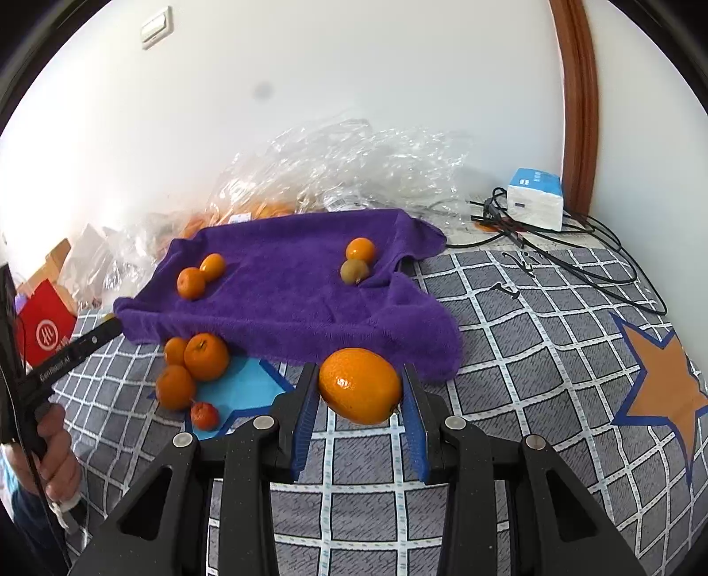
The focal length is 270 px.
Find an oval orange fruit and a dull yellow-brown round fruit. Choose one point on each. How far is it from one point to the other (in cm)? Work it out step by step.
Oval orange fruit: pixel (359, 248), depth ≈ 28.4 cm
Dull yellow-brown round fruit: pixel (355, 270), depth ≈ 26.4 cm
Gap across the image ≈ 2.6 cm
Depth gap = 28.4 − 26.4 = 2.0 cm
Distance = √(gap across the image² + depth gap²) = √(2.6² + 2.0²) = 3.3 cm
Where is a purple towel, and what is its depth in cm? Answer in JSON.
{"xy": [281, 301], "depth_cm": 27.3}
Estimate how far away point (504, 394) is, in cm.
16.3
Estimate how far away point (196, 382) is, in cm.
21.1
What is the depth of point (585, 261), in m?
0.258
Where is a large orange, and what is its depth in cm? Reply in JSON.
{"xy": [359, 384], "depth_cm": 10.1}
